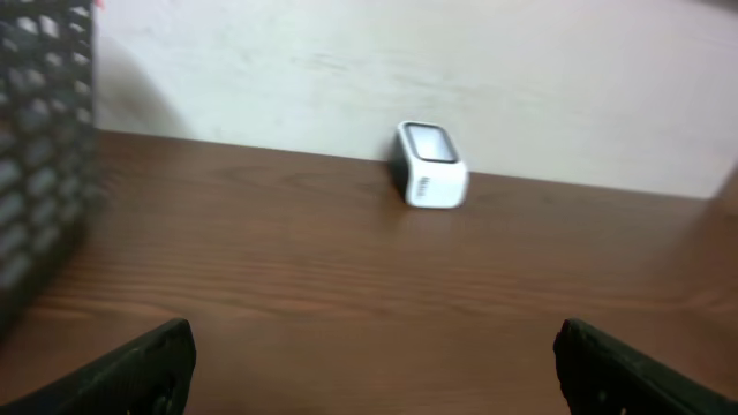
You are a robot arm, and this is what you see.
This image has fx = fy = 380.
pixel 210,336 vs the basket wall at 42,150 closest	basket wall at 42,150
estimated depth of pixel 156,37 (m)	0.491
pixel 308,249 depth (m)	0.398
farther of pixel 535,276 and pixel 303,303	pixel 535,276
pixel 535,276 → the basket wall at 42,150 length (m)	0.474
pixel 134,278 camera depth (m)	0.312
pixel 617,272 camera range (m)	0.499
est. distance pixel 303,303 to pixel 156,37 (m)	0.415
